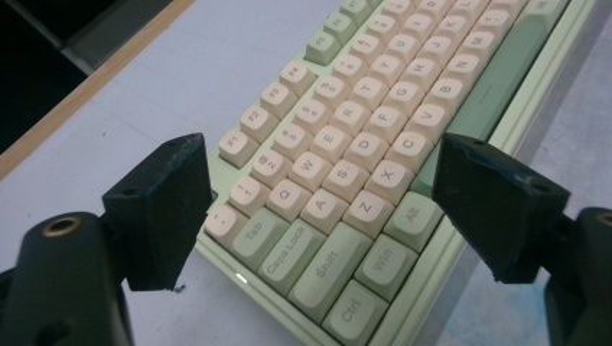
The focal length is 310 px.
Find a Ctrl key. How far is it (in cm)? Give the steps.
Position in the image: (360, 307)
Opposite edges: (336, 304), (374, 328)
Span in the image = sqrt((374 - 336)^2 + (328 - 304)^2) = 45 px
Actual span: about 1.6 cm
Depth = focal length * actual span / span in the image = 310 * 1.6 / 45 = 11.0 cm
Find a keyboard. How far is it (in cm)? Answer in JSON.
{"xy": [328, 234], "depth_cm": 14.4}
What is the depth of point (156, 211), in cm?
7.3
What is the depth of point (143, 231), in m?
0.071
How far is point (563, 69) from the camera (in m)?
0.177
